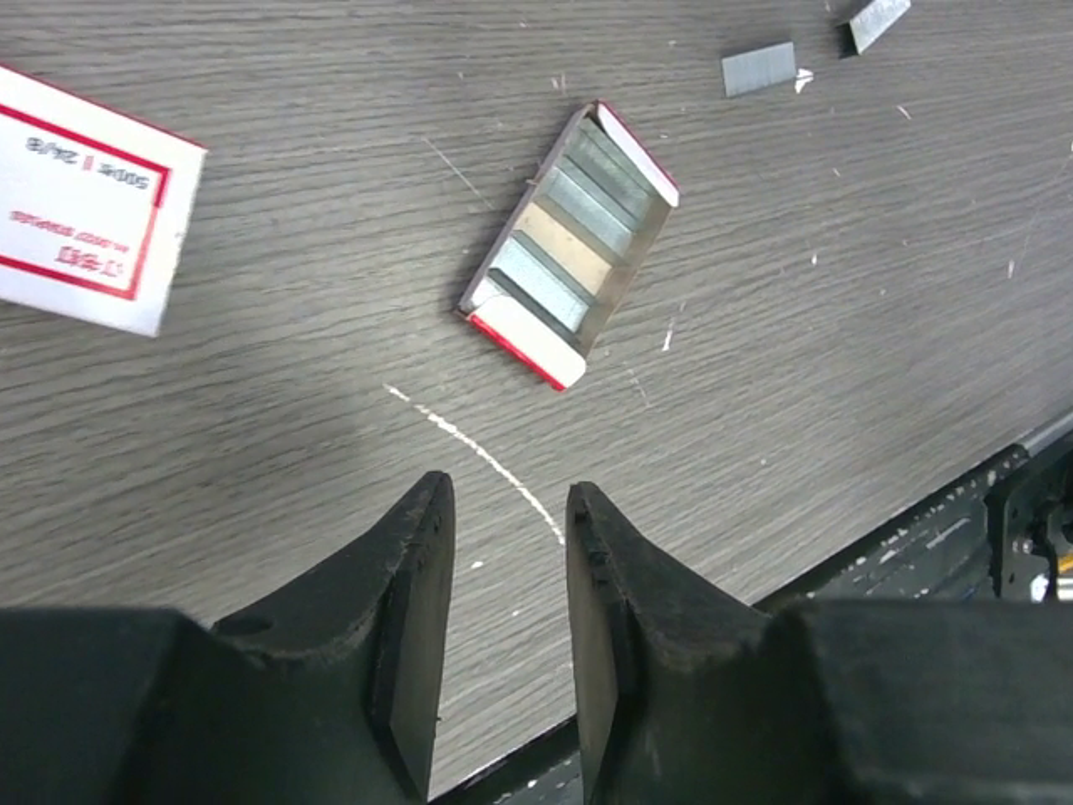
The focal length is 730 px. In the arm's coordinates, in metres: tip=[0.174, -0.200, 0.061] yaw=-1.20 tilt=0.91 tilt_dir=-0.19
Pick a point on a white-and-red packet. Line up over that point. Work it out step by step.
White-and-red packet: at (39, 222)
Where the gripper would land: (398, 453)
Gap right in the picture ≈ -0.077 m
Gap up in the picture ≈ 0.053 m
Picture right, in the arm's axes = (cos(yaw), sin(yaw)) = (cos(-1.20), sin(-1.20)) = (0.362, -0.932)
Picture up, in the arm's axes = (-sin(yaw), cos(yaw)) = (0.932, 0.362)
Move = gap right × picture right + gap up × picture up = -0.077 × (0.362, -0.932) + 0.053 × (0.932, 0.362) = (0.022, 0.091) m
New position = tip + move = (0.174, -0.200) + (0.022, 0.091) = (0.196, -0.109) m
Distance to move = √(0.022² + 0.091²) = 0.094 m
Lined up before the move (within 0.02 m)? 0.094 ≥ 0.02, so no
